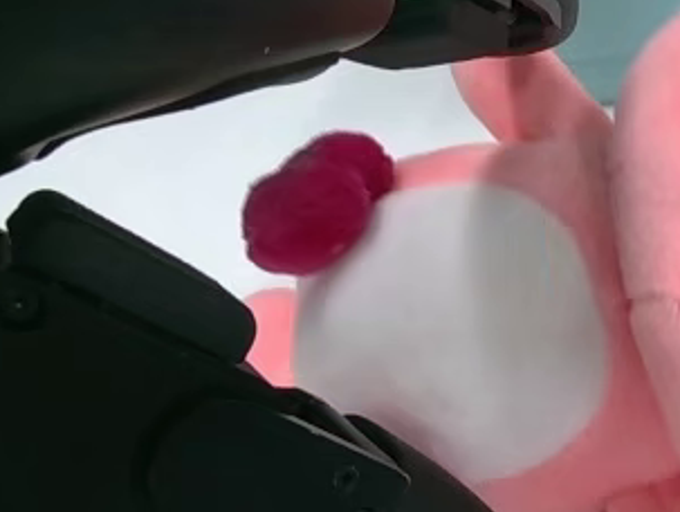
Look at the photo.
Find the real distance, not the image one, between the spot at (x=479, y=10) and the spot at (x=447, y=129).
22.9 cm
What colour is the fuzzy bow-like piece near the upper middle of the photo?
Dark pinkish red
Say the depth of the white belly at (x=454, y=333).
14.2 cm
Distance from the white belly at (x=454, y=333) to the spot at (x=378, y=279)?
1.5 cm
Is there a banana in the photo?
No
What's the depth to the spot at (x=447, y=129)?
35.2 cm
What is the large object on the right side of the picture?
It is a soft stuffed toy.
